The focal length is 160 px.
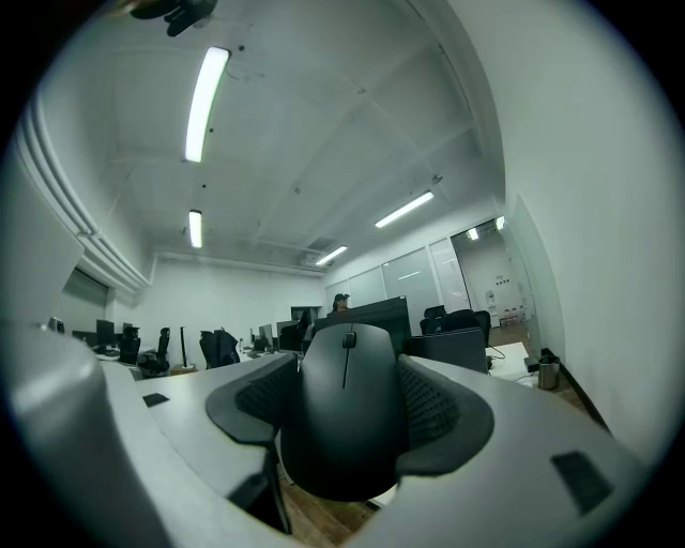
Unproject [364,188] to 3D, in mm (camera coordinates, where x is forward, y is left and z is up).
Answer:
(3461, -458, 1972)

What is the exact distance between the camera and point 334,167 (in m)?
2.990

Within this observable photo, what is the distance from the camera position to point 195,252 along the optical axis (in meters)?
3.891

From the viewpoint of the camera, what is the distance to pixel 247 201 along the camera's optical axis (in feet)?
11.021

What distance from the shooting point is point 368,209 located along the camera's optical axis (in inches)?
173.61

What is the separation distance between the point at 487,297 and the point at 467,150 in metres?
3.361

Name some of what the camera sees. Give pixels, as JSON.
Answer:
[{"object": "black mouse", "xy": [345, 412]}]

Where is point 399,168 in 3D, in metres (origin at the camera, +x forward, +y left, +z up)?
(2.910, -1.141, 2.193)

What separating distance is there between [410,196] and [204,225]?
229.21 inches

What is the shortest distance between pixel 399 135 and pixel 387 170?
30.58 inches

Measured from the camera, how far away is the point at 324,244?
19.955 feet

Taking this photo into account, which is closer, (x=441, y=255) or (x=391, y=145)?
(x=391, y=145)

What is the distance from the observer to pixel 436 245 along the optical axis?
11.565 feet

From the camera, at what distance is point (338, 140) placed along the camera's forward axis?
2.418 meters

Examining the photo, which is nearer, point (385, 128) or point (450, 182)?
point (385, 128)

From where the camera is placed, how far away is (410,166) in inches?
119.70

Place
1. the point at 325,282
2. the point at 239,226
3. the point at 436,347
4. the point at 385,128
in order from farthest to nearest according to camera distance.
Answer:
the point at 325,282 > the point at 239,226 > the point at 385,128 > the point at 436,347

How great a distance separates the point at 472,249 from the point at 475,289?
902mm
